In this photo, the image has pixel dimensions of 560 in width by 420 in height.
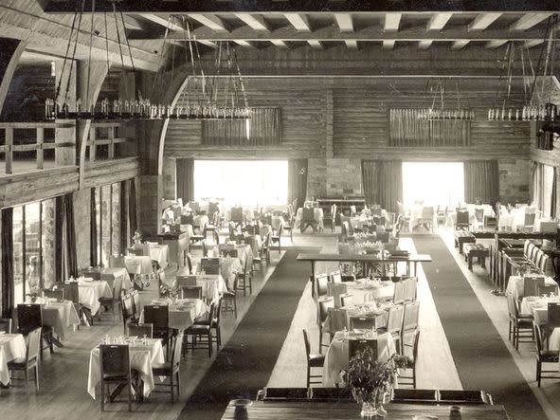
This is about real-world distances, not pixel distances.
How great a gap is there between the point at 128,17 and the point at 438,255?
441 inches

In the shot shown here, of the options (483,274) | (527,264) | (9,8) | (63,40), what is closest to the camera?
(9,8)

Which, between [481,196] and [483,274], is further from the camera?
[481,196]

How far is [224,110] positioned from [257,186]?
53.5 feet

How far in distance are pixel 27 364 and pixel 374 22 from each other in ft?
29.3

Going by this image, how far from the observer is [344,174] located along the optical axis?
96.5 ft

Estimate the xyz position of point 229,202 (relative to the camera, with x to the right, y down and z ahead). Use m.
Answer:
(-1.73, -0.26, 30.83)

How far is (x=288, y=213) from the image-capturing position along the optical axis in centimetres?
2696

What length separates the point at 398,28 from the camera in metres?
16.2

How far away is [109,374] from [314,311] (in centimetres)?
620

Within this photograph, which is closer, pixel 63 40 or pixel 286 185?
pixel 63 40

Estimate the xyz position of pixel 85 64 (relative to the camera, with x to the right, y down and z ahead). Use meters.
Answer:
(-3.83, -2.86, 17.61)

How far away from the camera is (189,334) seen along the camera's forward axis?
13182mm

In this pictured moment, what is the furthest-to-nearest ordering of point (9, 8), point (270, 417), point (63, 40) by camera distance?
1. point (63, 40)
2. point (9, 8)
3. point (270, 417)

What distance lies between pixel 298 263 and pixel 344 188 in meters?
7.95

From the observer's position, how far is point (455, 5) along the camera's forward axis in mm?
11790

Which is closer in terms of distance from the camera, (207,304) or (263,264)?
(207,304)

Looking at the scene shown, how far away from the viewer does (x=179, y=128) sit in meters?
29.9

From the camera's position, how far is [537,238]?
19.6 metres

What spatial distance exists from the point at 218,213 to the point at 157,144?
5.56 m

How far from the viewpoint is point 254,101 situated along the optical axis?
29373mm

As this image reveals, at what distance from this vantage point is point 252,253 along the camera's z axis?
66.0ft

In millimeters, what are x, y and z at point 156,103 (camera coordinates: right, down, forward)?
(-2917, -2515, 21139)
